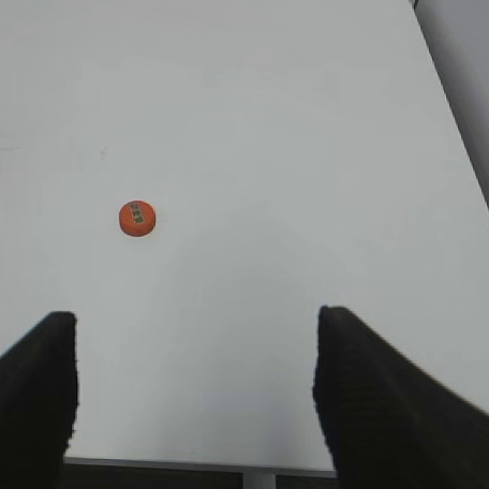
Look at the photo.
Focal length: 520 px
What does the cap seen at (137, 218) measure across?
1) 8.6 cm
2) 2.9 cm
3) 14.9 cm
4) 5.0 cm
2) 2.9 cm
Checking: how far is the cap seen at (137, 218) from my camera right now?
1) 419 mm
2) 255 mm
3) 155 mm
1) 419 mm
